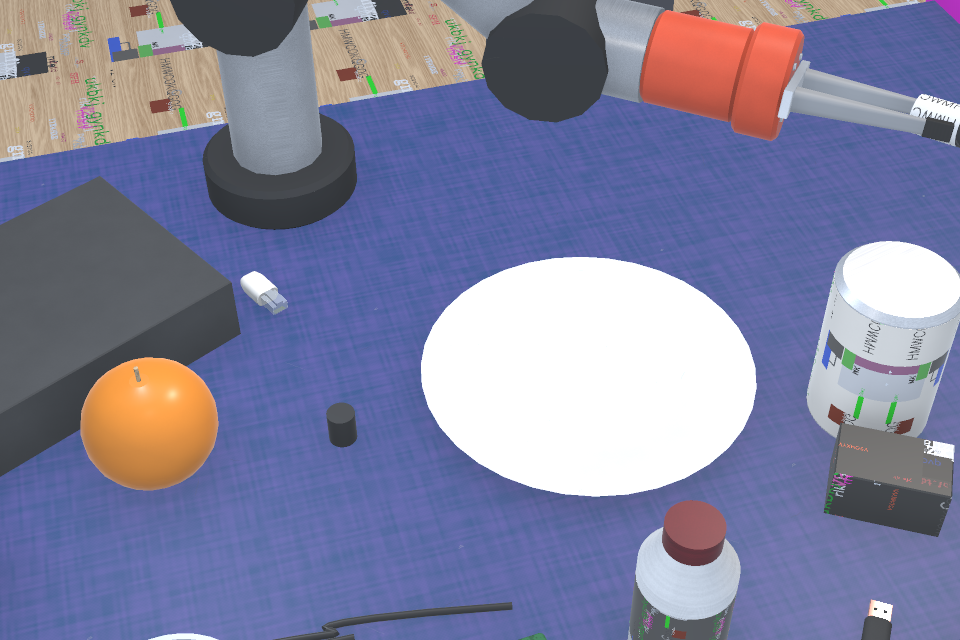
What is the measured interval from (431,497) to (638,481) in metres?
0.12

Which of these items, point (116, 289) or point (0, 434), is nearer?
point (0, 434)

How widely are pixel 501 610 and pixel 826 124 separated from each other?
0.53 metres

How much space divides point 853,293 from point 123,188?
549mm

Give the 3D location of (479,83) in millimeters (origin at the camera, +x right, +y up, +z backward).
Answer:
(0, 195, -1116)

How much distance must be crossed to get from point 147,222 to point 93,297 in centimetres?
7.8

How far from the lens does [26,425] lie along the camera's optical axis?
31.73 inches

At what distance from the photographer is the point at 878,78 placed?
1117mm

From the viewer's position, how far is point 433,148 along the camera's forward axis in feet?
3.45

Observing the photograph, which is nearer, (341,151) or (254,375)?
(254,375)

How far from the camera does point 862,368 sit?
77.9cm

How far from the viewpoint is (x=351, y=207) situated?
1.00m

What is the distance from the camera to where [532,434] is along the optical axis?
829 millimetres

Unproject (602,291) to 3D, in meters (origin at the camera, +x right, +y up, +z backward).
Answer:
(0.083, 0.019, -0.914)

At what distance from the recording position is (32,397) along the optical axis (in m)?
0.80

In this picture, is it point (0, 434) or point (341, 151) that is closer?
point (0, 434)

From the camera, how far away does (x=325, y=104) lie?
8.955ft
